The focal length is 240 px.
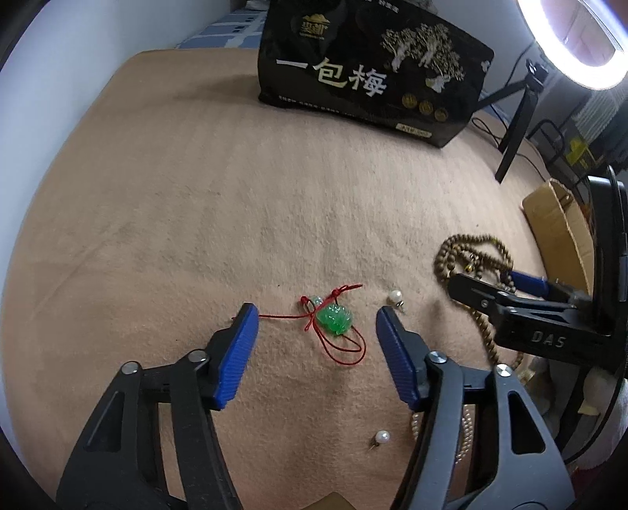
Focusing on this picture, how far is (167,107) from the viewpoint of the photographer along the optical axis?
194 mm

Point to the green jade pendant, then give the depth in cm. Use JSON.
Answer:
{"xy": [334, 319], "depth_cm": 14.0}

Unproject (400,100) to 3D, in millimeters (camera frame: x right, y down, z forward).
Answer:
(90, -153, 207)

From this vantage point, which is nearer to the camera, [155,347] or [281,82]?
[155,347]

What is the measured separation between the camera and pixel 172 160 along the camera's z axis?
16.6 cm

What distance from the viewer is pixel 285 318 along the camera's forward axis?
0.438 ft

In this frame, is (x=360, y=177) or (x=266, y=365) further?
(x=360, y=177)

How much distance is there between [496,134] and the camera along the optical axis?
35.9 cm

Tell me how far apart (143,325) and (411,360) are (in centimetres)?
14.3

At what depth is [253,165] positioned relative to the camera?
17.9 cm

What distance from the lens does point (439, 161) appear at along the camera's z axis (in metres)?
0.239

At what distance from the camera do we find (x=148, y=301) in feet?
0.394

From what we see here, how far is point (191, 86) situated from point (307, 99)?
15.0cm

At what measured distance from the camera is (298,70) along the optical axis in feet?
0.614

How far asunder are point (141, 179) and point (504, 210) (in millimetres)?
391

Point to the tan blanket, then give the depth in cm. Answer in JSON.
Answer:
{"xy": [196, 204], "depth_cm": 15.5}

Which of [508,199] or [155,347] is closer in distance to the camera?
[155,347]

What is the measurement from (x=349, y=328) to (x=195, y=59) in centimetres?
40.4

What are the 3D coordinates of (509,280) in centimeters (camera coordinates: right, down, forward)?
(19.0, 3.2, 17.9)
